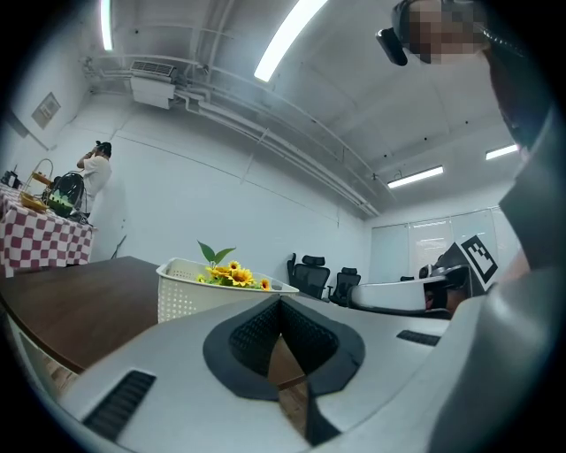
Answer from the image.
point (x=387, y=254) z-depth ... 9.7 feet
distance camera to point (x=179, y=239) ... 5.1 feet
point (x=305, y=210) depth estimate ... 8.8 feet
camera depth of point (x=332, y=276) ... 9.1 feet
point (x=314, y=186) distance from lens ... 9.6 feet
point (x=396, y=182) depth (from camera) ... 7.1 feet
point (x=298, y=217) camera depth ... 8.4 feet
